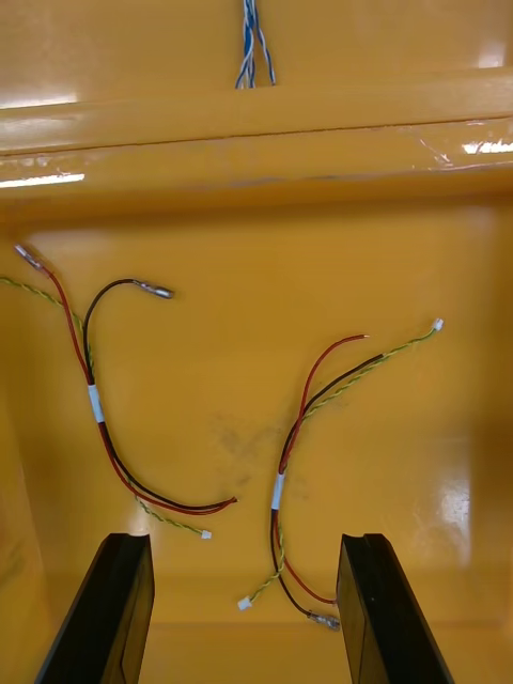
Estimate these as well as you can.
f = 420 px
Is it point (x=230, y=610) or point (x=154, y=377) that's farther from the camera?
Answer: point (x=230, y=610)
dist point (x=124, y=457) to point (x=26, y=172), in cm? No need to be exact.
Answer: 17 cm
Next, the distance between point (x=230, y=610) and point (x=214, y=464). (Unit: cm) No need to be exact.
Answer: 11 cm
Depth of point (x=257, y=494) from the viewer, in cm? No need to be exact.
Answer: 25 cm
